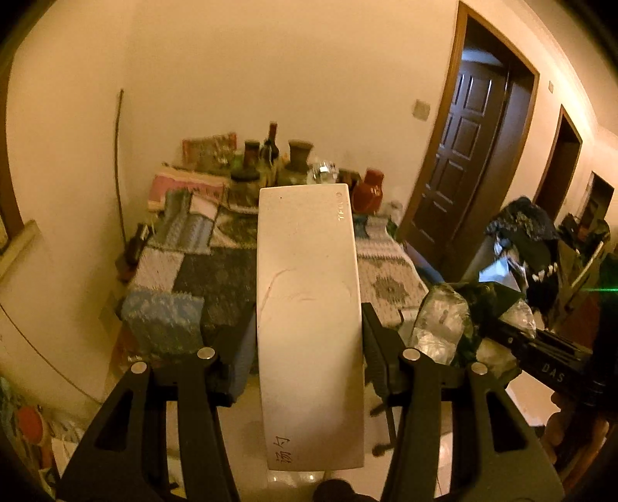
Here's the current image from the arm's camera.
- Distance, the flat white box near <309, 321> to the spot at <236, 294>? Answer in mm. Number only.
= 424
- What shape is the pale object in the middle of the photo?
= It is a long, upright rectangle.
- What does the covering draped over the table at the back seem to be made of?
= Patterned woven fabric
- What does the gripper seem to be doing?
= It seems to be holding up a pale box between its black fingers.
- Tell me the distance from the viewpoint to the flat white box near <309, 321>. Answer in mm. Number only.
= 101
